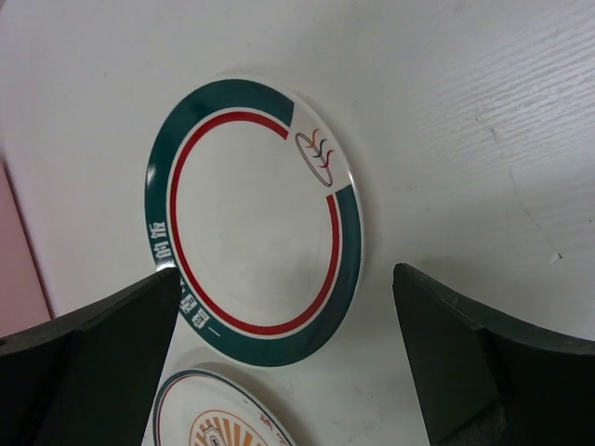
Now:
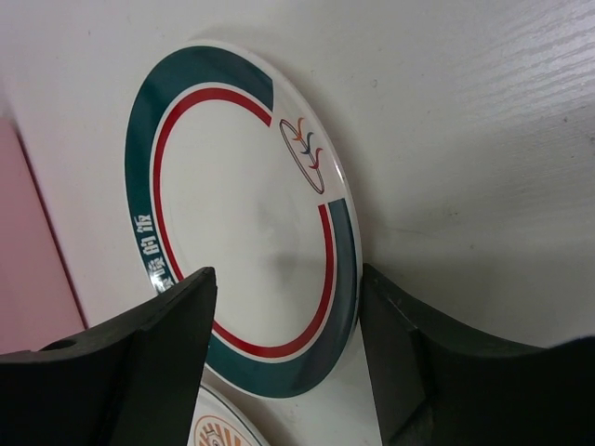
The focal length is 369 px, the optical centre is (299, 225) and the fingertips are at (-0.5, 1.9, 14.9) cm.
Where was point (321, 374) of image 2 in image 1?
[321, 341]
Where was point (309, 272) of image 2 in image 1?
[315, 253]
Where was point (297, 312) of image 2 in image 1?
[303, 289]
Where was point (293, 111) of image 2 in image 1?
[309, 125]
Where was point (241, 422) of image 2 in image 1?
[250, 400]
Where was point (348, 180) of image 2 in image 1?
[354, 173]
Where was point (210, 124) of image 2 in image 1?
[229, 142]
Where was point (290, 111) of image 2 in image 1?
[306, 125]
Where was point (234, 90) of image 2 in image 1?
[255, 112]
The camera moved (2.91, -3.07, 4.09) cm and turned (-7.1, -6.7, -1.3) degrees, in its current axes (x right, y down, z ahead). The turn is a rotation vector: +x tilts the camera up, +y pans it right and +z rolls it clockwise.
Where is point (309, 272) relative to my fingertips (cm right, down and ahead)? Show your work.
Same point in image 1: (315, 253)
Lens distortion: small
With the camera's turn undone = (315, 253) rotated by (7.1, 6.7, 1.3) degrees = (359, 208)
Disparity in y = 208 - 272 = -64 px
Pixels from centre = 208 - 225 = -17 px
Depth = (focal length * move down - pixels from centre * move ahead) / disparity = (369 * (-3.07) - (-17) * 4.09) / (-64) = (-1132.83 - (-69.53)) / (-64) = -1063.3 / (-64) = 16.6 cm
Right of the camera = (x - centre x) * depth / focal length = (309 - 299) * 16.6 / 369 = 0.4 cm
Down from the camera = (y - centre y) * depth / focal length = (272 - 225) * 16.6 / 369 = 2.1 cm
Offset = (right, down, depth) - fingertips = (0.4, 2.1, 16.6) - (-0.5, 1.9, 14.9) = (0.9, 0.2, 1.7) cm
Between the fingers? maybe
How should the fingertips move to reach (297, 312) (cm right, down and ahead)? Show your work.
Same point in image 1: (303, 289)
Lens distortion: small
With the camera's turn undone = (303, 289) rotated by (7.1, 6.7, 1.3) degrees = (345, 243)
Disparity in y = 243 - 312 = -69 px
Pixels from centre = 243 - 225 = 18 px
Depth = (focal length * move down - pixels from centre * move ahead) / disparity = (369 * (-3.07) - 18 * 4.09) / (-69) = (-1132.83 - 73.62) / (-69) = -1206.45 / (-69) = 17.5 cm
Right of the camera = (x - centre x) * depth / focal length = (297 - 299) * 17.5 / 369 = -0.1 cm
Down from the camera = (y - centre y) * depth / focal length = (312 - 225) * 17.5 / 369 = 4.1 cm
Offset = (right, down, depth) - fingertips = (-0.1, 4.1, 17.5) - (-0.5, 1.9, 14.9) = (0.4, 2.2, 2.6) cm
Between the fingers? no
